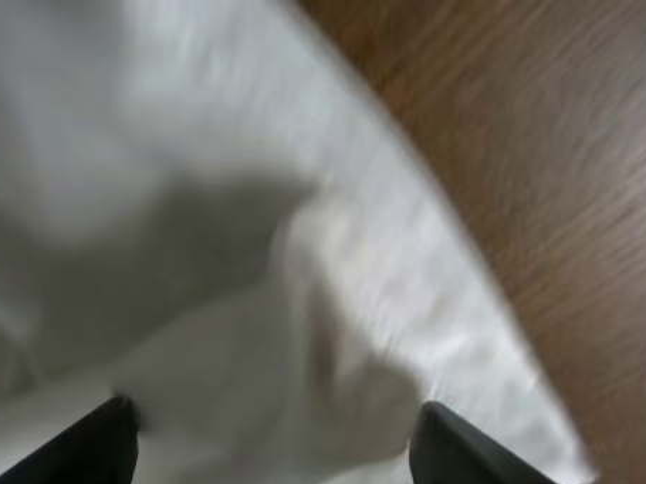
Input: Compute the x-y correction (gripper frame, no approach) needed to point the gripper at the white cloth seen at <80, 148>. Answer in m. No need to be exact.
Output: Left by 0.04 metres, up by 0.05 metres.
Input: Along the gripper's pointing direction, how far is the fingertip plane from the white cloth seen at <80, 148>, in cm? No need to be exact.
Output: ~3 centimetres.
